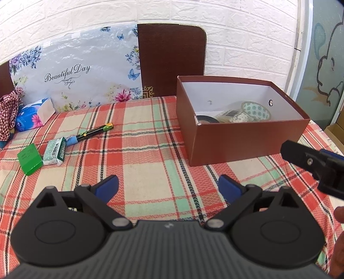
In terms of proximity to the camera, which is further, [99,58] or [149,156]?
[99,58]

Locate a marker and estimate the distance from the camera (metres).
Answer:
(92,133), 0.350 metres

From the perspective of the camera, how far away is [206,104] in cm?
41.5

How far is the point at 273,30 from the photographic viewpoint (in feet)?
1.408

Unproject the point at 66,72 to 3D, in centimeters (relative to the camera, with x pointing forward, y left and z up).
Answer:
(39.6, 31.5, 20.4)

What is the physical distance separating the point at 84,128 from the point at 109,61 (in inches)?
8.29

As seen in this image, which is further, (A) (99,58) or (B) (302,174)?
(A) (99,58)

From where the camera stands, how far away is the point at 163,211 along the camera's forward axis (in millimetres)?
226

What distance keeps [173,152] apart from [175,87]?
10.70 inches

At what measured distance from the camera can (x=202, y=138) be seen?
0.814 feet

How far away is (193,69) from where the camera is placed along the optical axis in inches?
18.98

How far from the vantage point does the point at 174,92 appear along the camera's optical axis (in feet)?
1.703

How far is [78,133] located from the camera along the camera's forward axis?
14.18 inches

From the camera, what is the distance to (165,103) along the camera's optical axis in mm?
468

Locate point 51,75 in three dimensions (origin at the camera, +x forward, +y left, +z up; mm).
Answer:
(384, 369, 202)

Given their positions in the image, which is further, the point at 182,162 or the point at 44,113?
the point at 44,113

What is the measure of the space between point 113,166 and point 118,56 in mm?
320

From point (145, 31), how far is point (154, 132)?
11.63 inches
